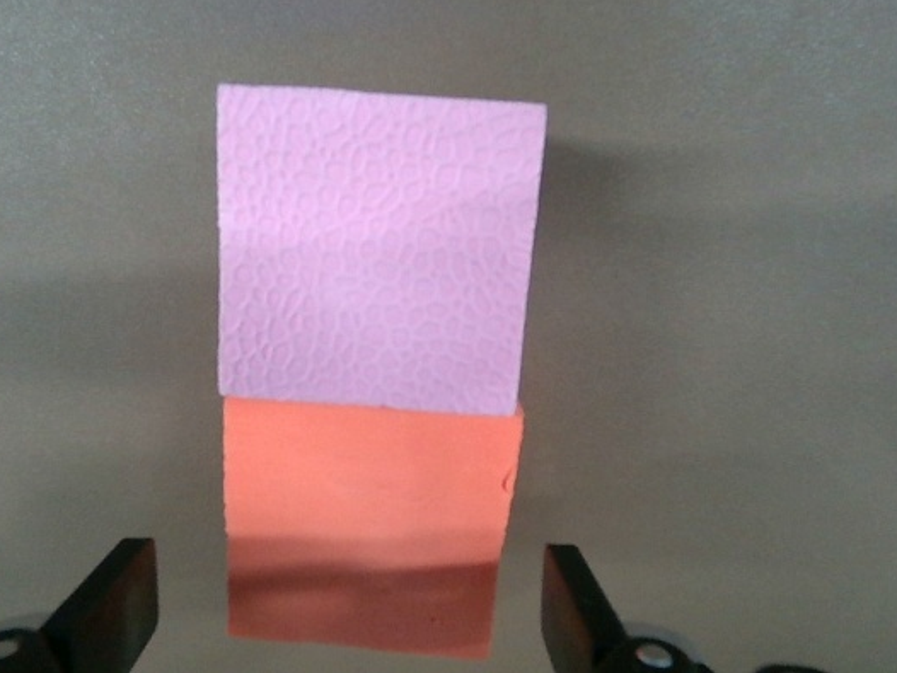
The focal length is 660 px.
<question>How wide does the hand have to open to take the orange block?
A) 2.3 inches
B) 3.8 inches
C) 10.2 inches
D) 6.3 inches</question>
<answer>A)</answer>
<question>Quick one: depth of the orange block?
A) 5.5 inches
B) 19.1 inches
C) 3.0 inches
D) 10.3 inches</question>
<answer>A)</answer>
